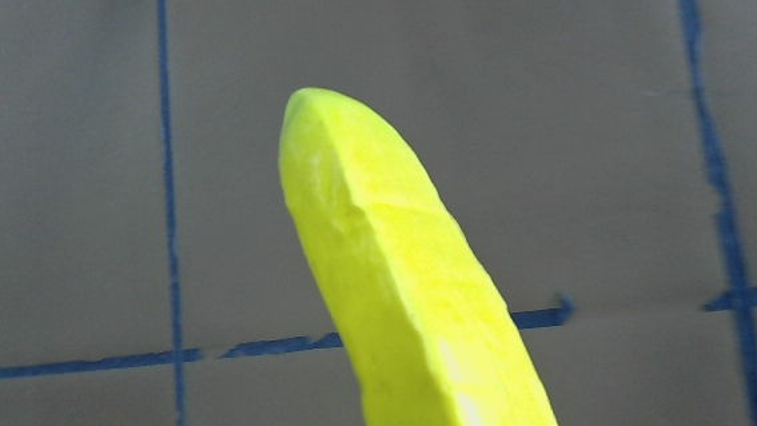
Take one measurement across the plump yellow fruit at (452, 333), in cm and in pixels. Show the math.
Real span ≈ 3.5 cm
Edge pixels: (352, 365), (509, 316)
Span in the image = √((509 − 352)² + (365 − 316)²) = 164 px
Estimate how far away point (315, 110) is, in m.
0.142
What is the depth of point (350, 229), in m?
0.130
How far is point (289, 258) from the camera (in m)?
0.444
